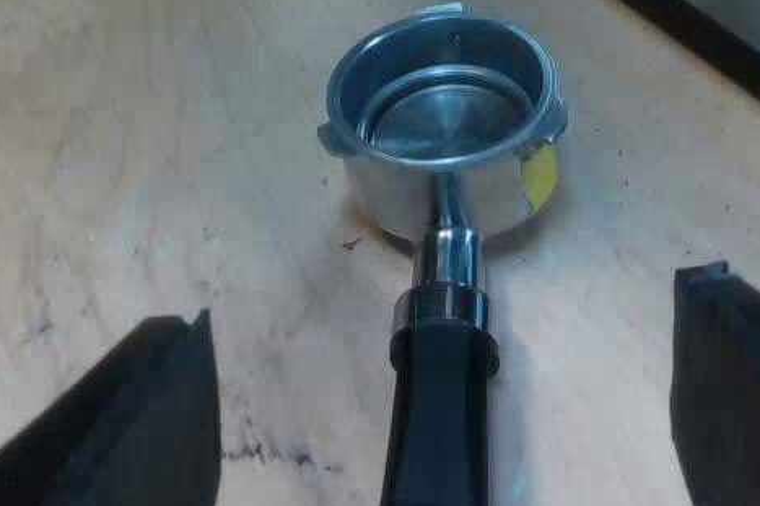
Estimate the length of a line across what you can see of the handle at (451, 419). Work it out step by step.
Physical span ≈ 2.0 cm
Edges: (392, 416), (485, 422)
Span in the image = sqrt((485 - 392)^2 + (422 - 416)^2) = 93 px
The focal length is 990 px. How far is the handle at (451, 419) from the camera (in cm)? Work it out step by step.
Distance = focal length * physical span / span in the image = 990 * 2.0 / 93 = 21.3 cm
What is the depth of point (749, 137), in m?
0.289
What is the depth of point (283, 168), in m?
0.291
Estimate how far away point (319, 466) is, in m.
0.234
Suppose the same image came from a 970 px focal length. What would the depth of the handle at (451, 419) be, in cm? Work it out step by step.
Distance = focal length * physical span / span in the image = 970 * 2.0 / 93 = 20.9 cm
